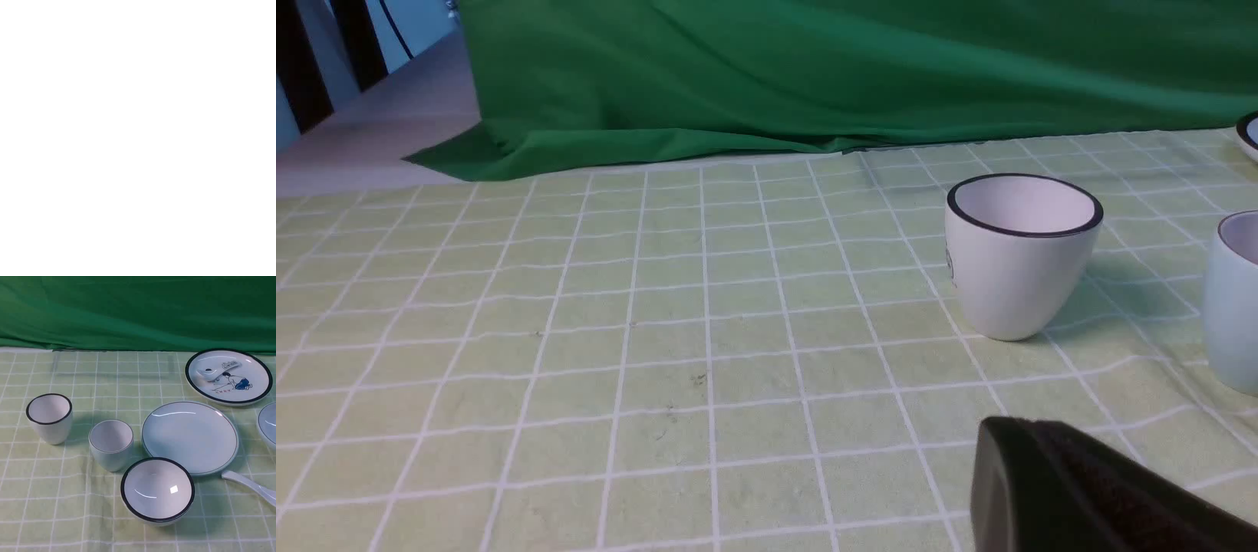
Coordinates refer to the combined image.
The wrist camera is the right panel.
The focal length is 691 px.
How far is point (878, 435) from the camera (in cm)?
32.6
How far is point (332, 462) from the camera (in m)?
0.324
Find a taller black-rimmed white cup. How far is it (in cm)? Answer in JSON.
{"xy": [1020, 254], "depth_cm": 33.5}
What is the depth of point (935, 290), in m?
0.428
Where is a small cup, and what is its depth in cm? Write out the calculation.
Position in the image: (1236, 300)
Edge pixels: (1229, 216), (1229, 385)
Apparent size = 385 - 216 = 169 px
True size ~ 8.4 cm
Distance = focal length * true size / apparent size = 691 * 8.4 / 169 = 34.3 cm
